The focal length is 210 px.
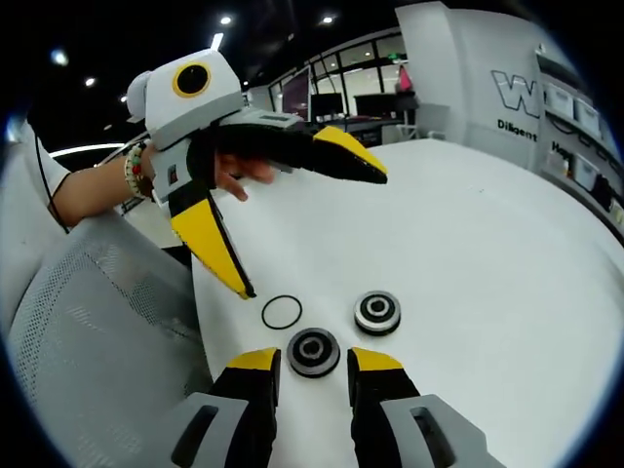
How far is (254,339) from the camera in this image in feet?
0.594

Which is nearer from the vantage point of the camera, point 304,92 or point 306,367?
point 306,367

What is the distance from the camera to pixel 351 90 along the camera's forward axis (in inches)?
115.17

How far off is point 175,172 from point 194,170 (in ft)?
0.046

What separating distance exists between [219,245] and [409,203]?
13.00 inches

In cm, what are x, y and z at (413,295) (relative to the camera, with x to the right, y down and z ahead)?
(10.1, 4.9, 18.9)

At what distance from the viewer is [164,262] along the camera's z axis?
0.253m

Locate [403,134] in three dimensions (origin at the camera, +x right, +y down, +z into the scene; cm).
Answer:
(94.9, -122.4, 182.7)

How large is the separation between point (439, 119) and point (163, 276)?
2380 millimetres

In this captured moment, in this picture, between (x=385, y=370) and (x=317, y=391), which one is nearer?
(x=385, y=370)

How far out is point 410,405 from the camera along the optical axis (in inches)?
1.86

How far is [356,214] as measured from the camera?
327 millimetres

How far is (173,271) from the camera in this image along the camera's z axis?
10.31 inches

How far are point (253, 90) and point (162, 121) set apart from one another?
5501mm

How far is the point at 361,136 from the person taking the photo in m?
1.797

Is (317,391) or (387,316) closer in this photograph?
(317,391)

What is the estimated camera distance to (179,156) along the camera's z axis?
103mm
